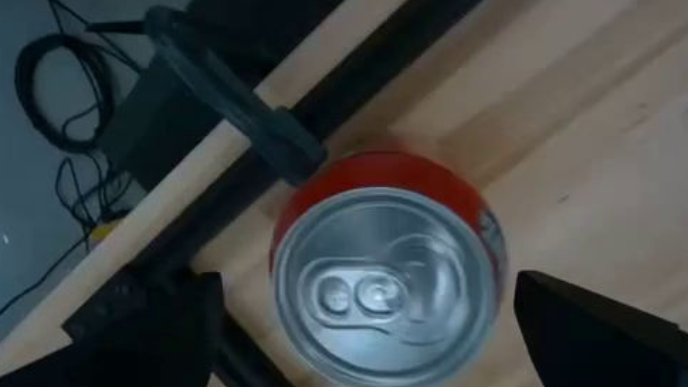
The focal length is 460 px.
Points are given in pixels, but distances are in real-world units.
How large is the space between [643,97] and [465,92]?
74 millimetres

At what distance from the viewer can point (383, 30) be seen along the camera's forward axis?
198 mm

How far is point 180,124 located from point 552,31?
1.638 ft

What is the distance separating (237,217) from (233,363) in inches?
3.14

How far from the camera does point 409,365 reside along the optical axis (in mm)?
113

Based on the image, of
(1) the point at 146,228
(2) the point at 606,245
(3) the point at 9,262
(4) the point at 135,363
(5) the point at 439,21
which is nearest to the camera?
(4) the point at 135,363

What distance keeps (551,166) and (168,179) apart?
19.2cm

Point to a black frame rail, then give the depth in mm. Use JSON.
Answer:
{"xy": [365, 63], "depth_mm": 202}

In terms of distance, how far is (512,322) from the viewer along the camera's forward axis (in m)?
0.232

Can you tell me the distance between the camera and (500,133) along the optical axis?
21.6 centimetres

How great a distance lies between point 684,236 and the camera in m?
0.211

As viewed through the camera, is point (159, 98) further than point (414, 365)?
Yes

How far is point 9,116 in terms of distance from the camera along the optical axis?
1.211 metres

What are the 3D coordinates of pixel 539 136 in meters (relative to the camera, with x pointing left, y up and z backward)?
(-0.088, 0.025, -0.213)

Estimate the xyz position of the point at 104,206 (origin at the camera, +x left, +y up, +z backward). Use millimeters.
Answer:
(645, -34, -1202)

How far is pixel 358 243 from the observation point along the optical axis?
0.112 m

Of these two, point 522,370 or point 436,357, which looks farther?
point 522,370

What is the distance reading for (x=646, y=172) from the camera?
0.686 ft

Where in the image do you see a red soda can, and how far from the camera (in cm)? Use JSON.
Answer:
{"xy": [383, 288], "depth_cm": 11.1}
